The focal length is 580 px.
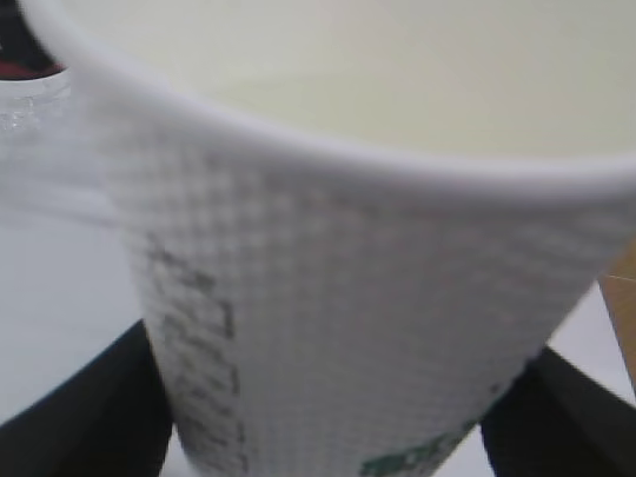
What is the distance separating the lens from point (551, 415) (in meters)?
0.089

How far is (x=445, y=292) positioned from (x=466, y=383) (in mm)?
22

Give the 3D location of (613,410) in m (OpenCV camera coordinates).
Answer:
(0.041, 0.024, 0.084)

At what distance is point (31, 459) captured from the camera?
0.072 metres

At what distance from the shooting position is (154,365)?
10.6 cm

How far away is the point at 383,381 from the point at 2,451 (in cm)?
4.8

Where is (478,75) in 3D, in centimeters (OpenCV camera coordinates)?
(3.4, -3.4, 12.0)

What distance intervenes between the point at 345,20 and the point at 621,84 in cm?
5.7

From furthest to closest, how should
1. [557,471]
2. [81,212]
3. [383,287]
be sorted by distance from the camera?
[81,212], [557,471], [383,287]

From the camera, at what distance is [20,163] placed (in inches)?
13.65

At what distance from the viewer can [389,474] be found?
0.322 feet

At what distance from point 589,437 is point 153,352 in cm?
7.0

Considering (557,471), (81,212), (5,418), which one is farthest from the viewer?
(81,212)

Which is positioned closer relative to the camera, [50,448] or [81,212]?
[50,448]

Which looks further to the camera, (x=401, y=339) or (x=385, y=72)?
(x=385, y=72)

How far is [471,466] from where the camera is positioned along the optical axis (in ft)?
0.804

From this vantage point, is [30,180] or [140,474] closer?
[140,474]

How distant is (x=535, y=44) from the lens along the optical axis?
10.9 cm

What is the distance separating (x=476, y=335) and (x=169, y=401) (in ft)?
0.214

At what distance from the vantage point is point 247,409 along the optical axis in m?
0.088

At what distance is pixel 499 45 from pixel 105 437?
0.326 ft

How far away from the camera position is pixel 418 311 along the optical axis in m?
0.067

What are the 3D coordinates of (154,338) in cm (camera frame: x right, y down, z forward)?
(-2.7, 1.6, 9.6)
